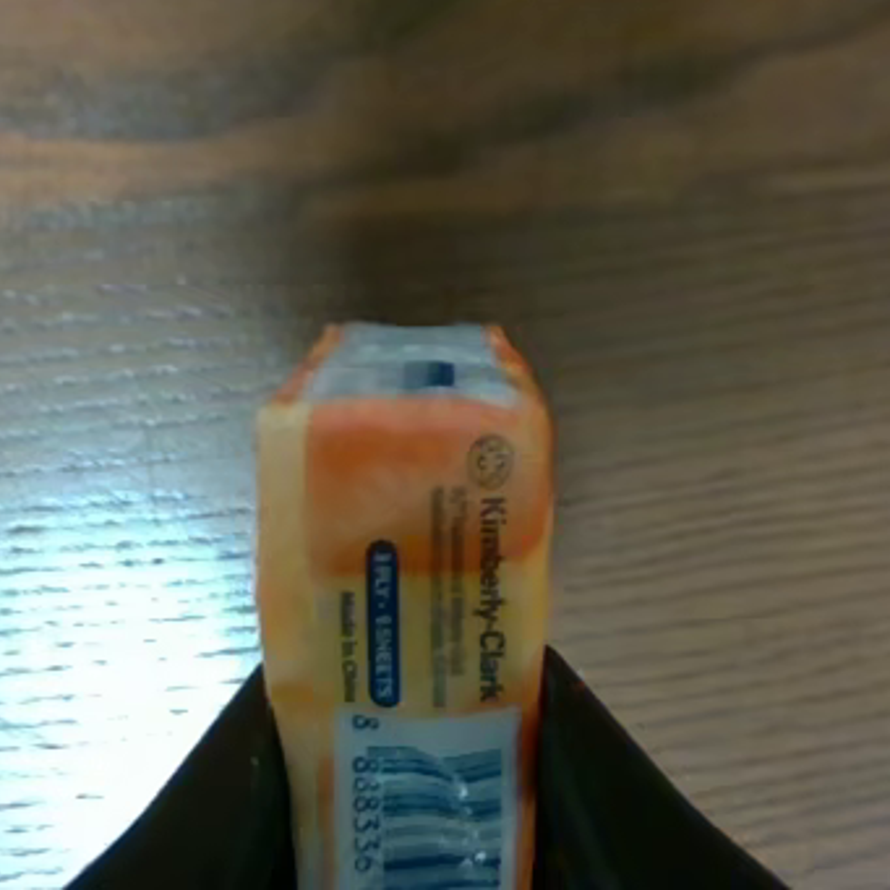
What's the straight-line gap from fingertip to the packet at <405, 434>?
about 4.3 cm
